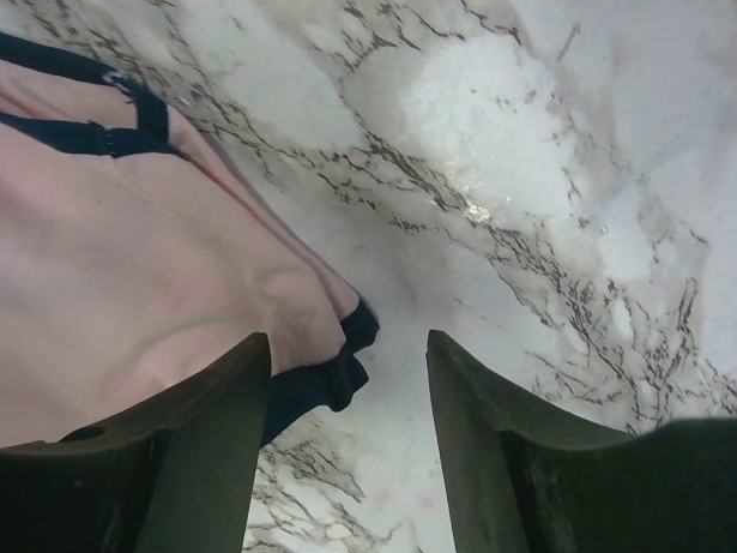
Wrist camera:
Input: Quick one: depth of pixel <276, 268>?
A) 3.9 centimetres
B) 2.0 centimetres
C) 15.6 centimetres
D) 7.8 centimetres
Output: C
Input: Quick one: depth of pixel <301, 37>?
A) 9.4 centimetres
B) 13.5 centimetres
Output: B
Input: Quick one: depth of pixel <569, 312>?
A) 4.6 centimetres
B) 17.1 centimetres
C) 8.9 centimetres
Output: B
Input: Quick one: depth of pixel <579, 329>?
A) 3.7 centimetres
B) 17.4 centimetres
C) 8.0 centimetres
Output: B
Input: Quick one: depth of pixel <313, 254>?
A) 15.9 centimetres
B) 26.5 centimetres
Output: A
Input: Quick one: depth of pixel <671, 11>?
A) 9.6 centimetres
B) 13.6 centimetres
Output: B
